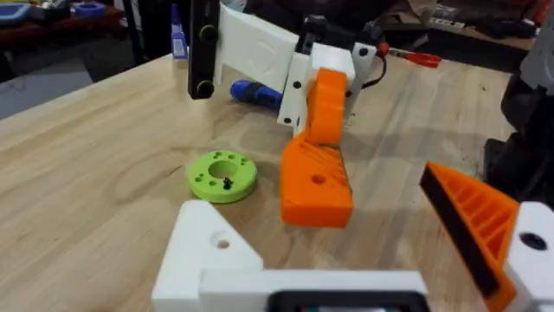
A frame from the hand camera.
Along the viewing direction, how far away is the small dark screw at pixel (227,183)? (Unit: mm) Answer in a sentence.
The small dark screw at pixel (227,183) sits 388 mm from the camera.

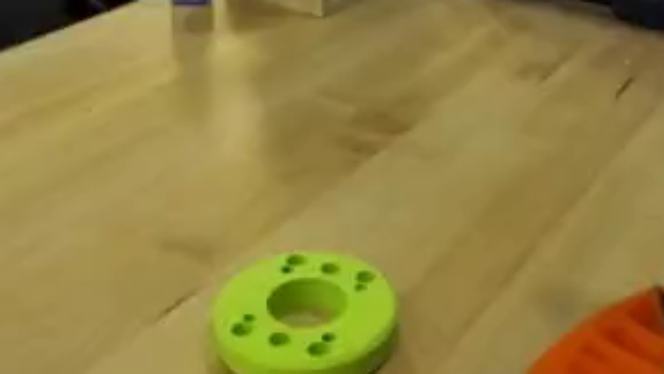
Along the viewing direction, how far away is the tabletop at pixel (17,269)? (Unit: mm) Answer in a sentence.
The tabletop at pixel (17,269) sits 474 mm from the camera.

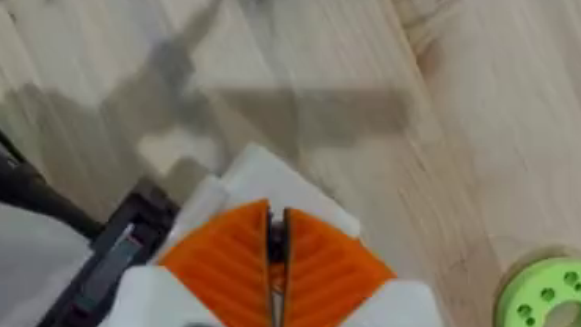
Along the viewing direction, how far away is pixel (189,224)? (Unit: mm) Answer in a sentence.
Pixel (189,224) sits 195 mm from the camera.

